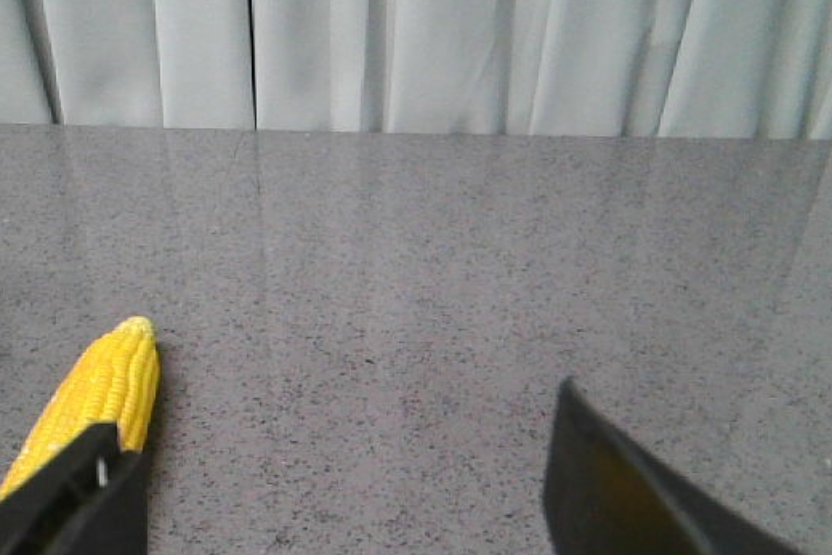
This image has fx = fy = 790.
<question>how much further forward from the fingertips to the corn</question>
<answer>23.2 centimetres</answer>
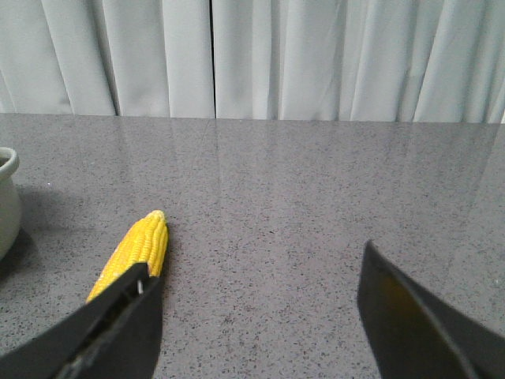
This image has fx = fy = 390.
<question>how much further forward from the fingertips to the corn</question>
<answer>23.4 centimetres</answer>
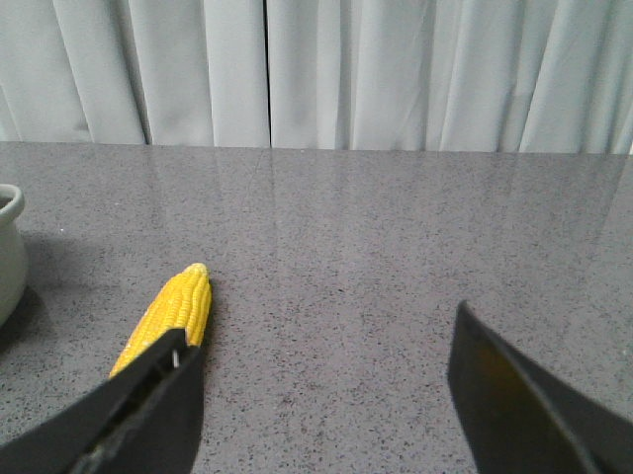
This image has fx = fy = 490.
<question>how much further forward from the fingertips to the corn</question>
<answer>23.2 centimetres</answer>
